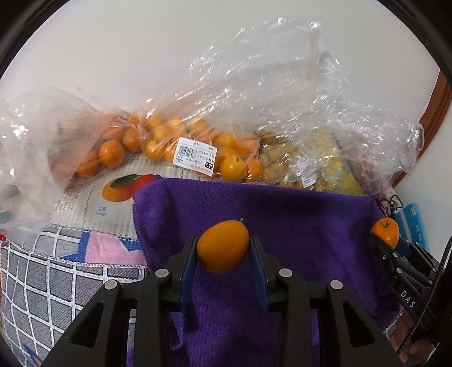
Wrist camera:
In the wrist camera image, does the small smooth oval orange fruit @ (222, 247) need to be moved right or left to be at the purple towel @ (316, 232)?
Right

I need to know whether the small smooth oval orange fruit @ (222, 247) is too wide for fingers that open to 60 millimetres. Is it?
No

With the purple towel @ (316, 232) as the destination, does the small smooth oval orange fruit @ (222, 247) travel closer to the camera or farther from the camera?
Farther

